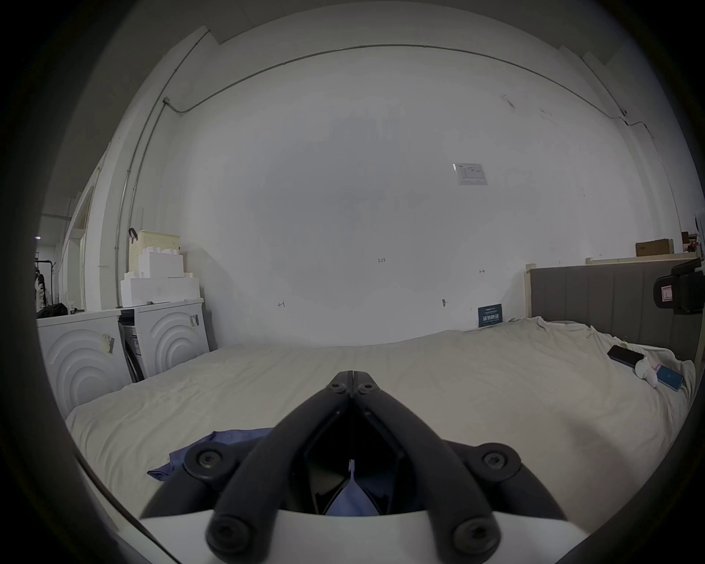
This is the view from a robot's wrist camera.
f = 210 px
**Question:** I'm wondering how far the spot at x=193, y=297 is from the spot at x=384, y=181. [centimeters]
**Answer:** Roughly 149.3 centimeters

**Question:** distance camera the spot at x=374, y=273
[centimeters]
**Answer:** Roughly 118.4 centimeters

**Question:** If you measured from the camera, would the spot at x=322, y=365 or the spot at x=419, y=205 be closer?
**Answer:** The spot at x=322, y=365

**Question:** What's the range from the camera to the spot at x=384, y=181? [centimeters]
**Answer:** Roughly 116.8 centimeters

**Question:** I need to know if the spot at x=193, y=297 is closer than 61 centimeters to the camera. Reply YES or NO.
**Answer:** NO

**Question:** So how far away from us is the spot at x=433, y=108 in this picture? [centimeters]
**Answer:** Roughly 111.0 centimeters

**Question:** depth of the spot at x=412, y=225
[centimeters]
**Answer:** Roughly 115.6 centimeters

